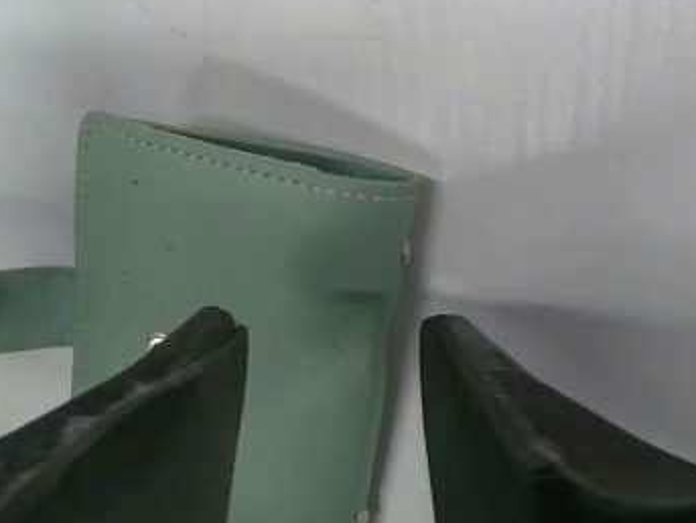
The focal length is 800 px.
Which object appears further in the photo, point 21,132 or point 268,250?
point 21,132

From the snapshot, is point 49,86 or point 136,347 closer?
point 136,347

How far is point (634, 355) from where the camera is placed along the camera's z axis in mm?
145

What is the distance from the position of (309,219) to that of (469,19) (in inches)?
1.94

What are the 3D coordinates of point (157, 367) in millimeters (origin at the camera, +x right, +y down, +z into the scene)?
(-25, 14, 106)

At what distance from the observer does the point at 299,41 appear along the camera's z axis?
0.560 ft

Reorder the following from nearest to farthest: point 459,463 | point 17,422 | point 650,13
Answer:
1. point 459,463
2. point 650,13
3. point 17,422

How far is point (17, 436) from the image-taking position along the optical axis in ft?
0.274

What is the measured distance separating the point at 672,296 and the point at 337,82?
0.079 meters

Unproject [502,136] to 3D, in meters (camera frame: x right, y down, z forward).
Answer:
(0.029, -0.024, 0.149)

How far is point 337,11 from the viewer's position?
0.534ft

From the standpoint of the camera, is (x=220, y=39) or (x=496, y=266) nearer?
(x=496, y=266)

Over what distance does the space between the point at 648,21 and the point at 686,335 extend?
0.054 meters

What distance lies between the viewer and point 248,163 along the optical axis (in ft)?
0.521

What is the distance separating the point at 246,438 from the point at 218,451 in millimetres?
70

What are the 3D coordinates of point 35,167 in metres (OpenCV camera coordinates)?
(-0.096, -0.029, 0.242)

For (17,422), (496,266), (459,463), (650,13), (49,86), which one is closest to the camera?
(459,463)

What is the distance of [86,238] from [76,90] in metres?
0.060

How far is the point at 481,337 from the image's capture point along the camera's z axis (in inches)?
4.88

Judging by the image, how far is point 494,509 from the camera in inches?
3.09

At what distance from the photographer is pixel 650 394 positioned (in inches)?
5.71

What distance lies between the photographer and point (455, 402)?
0.334ft
